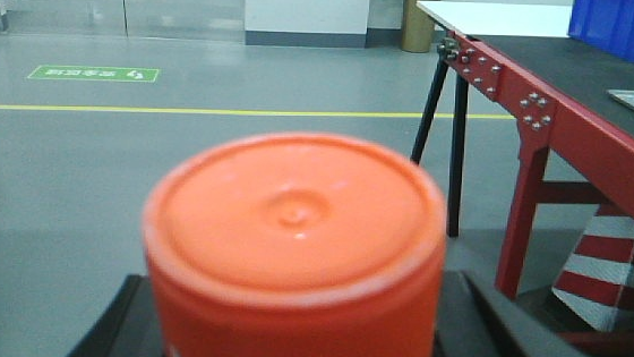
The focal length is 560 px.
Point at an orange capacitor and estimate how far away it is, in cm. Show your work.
Location: (293, 266)
Endpoints: (153, 290), (439, 290)
Size in the image = 439 - 153 = 286 px
Physical size: about 4.0 cm
Depth = focal length * physical size / size in the image = 560 * 4.0 / 286 = 7.8 cm
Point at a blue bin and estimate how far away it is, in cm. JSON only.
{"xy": [611, 6], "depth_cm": 151.6}
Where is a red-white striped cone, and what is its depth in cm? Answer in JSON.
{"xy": [600, 278], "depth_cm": 141.7}
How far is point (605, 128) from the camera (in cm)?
98.5
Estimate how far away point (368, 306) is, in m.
0.069
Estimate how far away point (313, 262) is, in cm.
7.5
